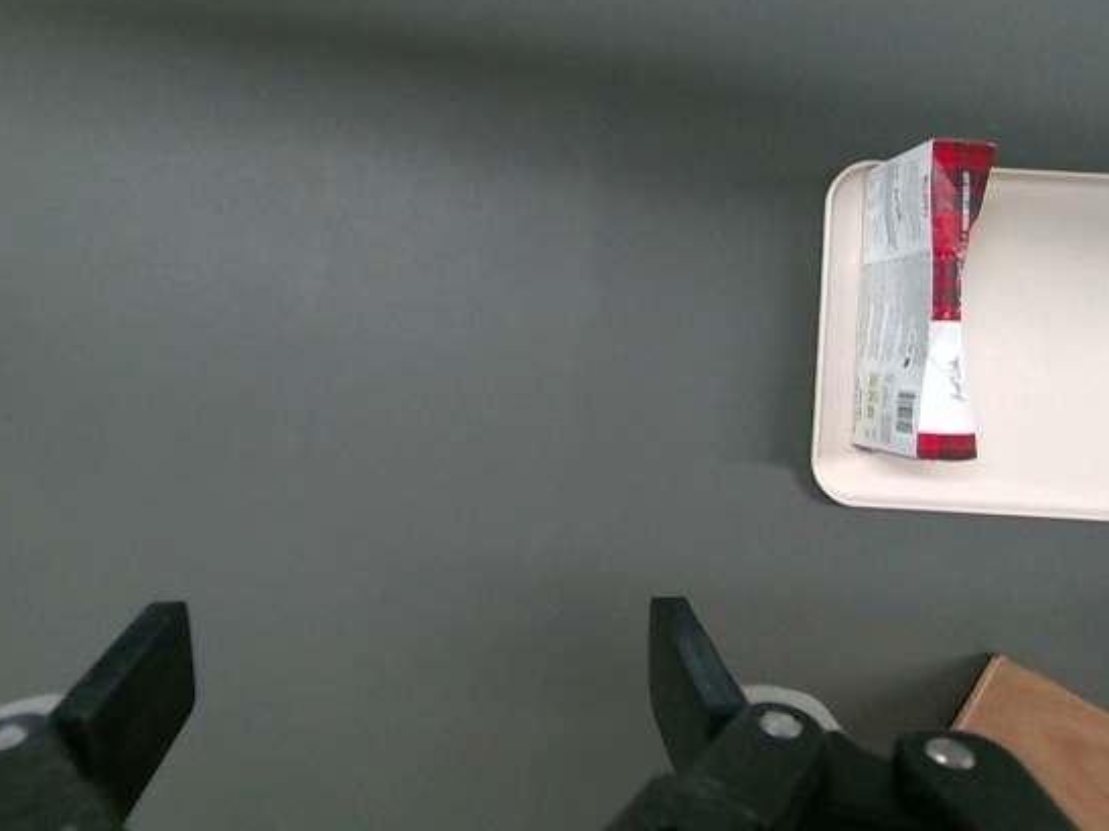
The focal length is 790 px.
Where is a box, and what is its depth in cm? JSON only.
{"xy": [921, 300], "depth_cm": 53.1}
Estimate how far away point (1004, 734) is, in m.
0.563
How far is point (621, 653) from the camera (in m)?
0.614
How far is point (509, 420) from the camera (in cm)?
61.5
